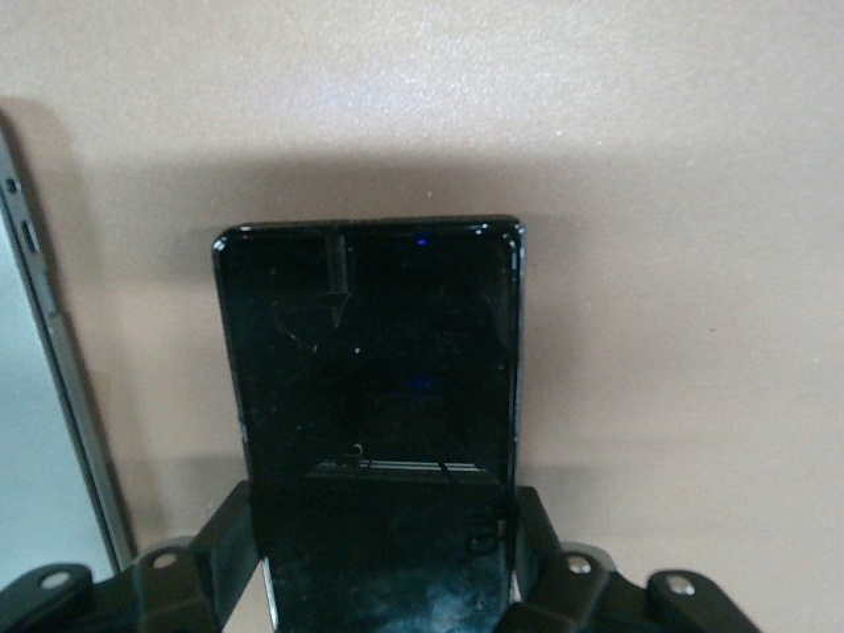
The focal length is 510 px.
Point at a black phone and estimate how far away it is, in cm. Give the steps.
Pixel: (373, 330)
Endpoints: (241, 424), (516, 424)
Size in the image = 516 - 241 = 275 px
Actual size ≈ 6.7 cm
Distance = focal length × actual size / size in the image = 510 × 6.7 / 275 = 12.4 cm
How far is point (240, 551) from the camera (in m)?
0.131
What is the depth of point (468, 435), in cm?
12.2
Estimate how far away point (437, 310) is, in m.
0.113
